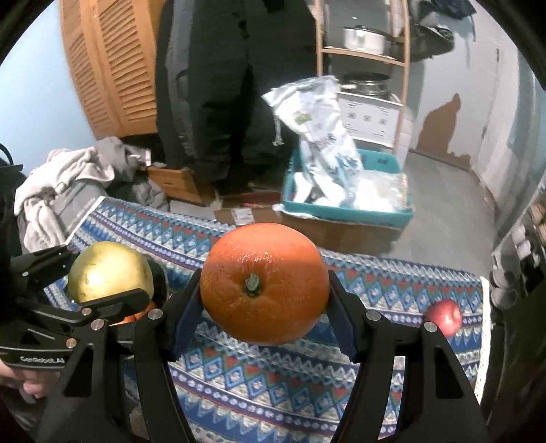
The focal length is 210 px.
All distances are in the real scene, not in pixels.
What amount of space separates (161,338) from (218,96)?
54.9cm

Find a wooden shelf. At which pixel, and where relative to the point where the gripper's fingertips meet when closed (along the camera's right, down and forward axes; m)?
(362, 55), offset (0.307, -0.557, 0.325)

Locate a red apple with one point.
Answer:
(444,317)

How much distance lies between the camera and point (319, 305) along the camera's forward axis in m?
0.083

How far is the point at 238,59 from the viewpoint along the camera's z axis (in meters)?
0.426

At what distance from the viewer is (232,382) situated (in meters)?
0.251

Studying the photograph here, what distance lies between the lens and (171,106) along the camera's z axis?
0.547 m

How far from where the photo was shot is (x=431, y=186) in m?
1.001

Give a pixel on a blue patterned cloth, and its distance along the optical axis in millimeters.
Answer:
[273,375], 260 millimeters

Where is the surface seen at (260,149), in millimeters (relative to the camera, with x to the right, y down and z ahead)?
(-12, -221, 631)

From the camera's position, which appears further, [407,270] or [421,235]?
[421,235]

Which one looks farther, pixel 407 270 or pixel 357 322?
pixel 407 270

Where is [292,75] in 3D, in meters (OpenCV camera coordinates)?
(0.079, -0.411, 0.491)

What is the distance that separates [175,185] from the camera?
0.969m

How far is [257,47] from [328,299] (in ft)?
1.921

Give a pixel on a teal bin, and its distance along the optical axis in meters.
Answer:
(348, 211), 0.481 meters

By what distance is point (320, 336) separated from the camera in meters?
0.299

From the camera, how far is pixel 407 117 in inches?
29.67

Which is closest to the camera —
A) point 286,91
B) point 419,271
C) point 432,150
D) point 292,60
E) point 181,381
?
point 181,381

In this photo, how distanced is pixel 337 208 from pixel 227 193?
560 millimetres

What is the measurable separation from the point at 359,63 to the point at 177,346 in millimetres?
1031
